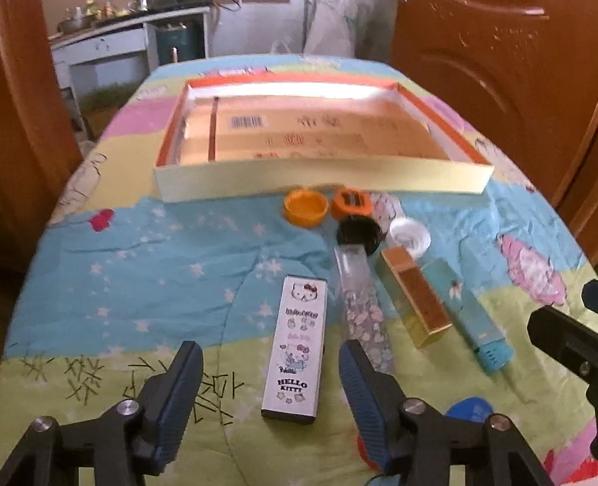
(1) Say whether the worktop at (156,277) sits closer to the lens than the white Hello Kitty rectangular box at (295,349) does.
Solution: no
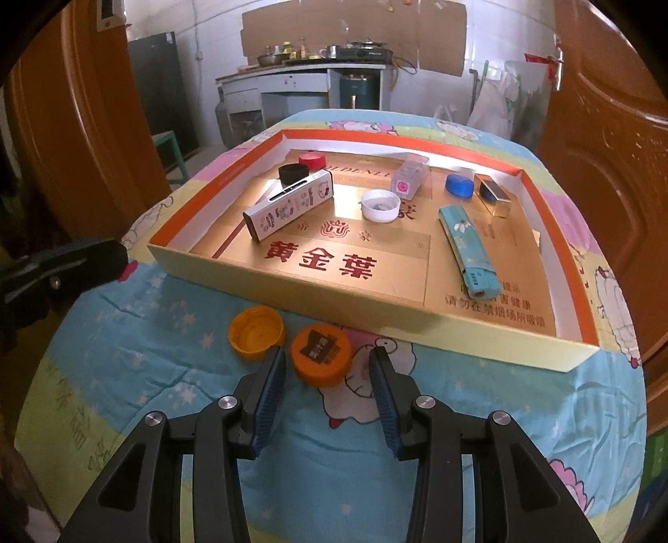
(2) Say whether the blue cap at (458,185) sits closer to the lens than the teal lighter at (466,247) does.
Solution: no
